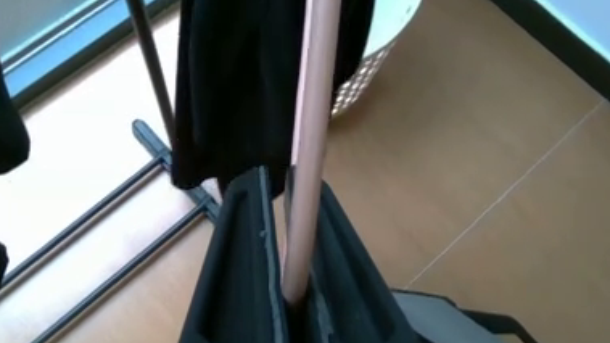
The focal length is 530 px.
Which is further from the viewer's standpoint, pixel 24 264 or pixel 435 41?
pixel 435 41

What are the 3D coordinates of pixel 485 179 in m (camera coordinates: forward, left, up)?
(1.352, -0.434, -0.022)

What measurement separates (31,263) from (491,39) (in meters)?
1.314

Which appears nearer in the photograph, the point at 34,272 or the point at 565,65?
the point at 34,272

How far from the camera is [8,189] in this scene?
3.972 ft

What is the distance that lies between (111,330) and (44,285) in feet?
0.632

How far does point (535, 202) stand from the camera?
4.403ft

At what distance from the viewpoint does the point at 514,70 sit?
4.869ft

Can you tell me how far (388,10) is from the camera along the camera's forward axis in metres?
1.240

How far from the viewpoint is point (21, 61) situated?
4.247 feet

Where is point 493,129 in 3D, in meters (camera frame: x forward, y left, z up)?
(1.408, -0.468, 0.103)

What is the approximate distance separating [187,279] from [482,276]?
0.678 meters

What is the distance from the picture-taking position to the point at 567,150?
1.403m

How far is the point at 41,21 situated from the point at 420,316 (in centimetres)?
114.0

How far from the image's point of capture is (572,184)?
4.490 ft

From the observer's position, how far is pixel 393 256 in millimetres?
1252

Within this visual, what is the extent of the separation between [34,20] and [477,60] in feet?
3.779

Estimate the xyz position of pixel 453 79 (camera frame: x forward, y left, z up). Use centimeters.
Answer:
(145.4, -37.9, 23.7)

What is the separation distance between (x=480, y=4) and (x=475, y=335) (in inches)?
38.79

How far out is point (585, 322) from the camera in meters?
1.241
